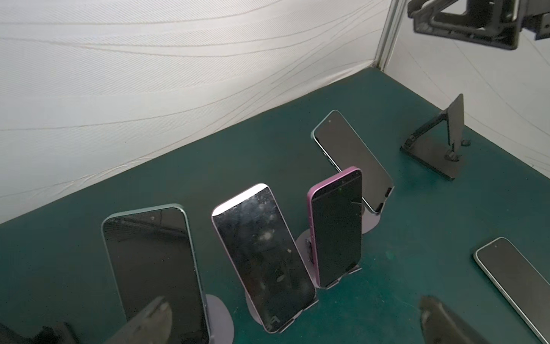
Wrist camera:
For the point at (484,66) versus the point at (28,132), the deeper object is the point at (484,66).
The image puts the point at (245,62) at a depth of fifty centimetres.
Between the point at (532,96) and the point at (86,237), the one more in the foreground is the point at (86,237).
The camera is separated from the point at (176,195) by forty-six centimetres.
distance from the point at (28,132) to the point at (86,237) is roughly sixteen centimetres
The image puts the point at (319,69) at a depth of sixty-three centimetres.
